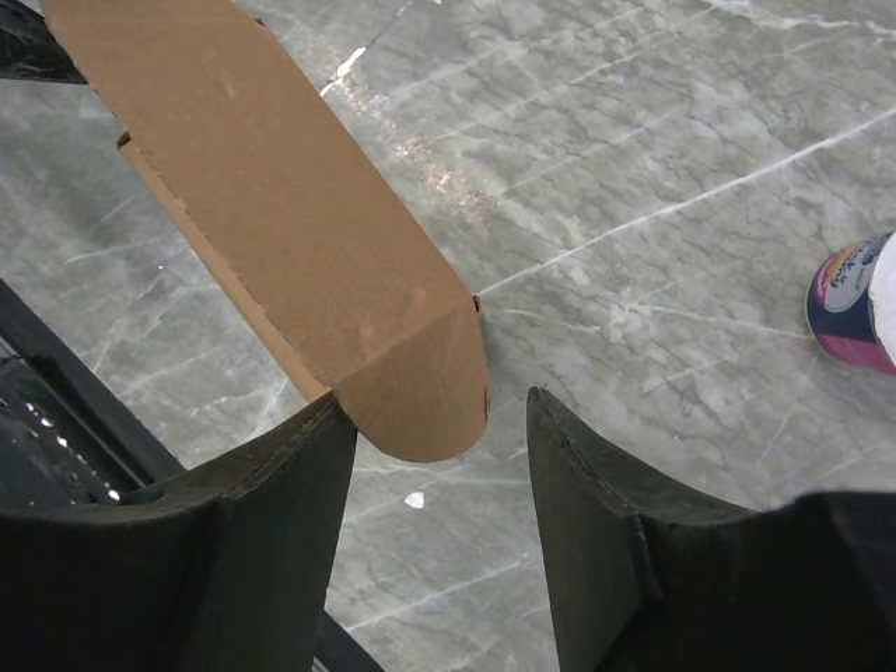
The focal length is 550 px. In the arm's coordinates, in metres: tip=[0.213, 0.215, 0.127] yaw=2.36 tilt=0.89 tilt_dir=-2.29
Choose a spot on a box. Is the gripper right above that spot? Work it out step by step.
Box: pixel (366, 315)
Where the gripper would land: (438, 401)
Gap right in the picture ~ -0.016 m
Gap up in the picture ~ 0.022 m
Picture right, in the arm's axes = (cos(yaw), sin(yaw)) = (cos(2.36), sin(2.36)) = (-0.710, 0.704)
Picture up, in the arm's axes = (-sin(yaw), cos(yaw)) = (-0.704, -0.710)
Move = gap right * picture right + gap up * picture up = -0.016 * (-0.710, 0.704) + 0.022 * (-0.704, -0.710) = (-0.004, -0.027) m
Target = tip + move = (0.213, 0.215) + (-0.004, -0.027) = (0.209, 0.188) m
Distance to move = sqrt((-0.004)**2 + (-0.027)**2) = 0.027 m
Lined up (within 0.02 m)? 0.027 >= 0.02, so no
